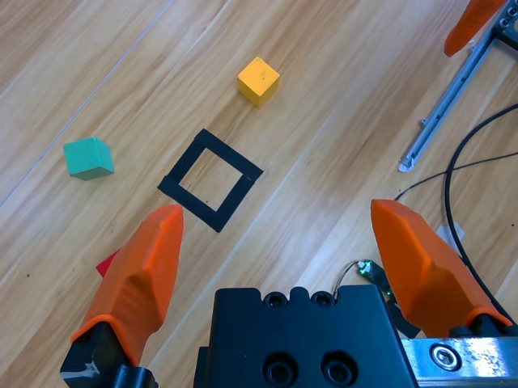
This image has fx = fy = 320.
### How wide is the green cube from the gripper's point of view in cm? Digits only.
5.4

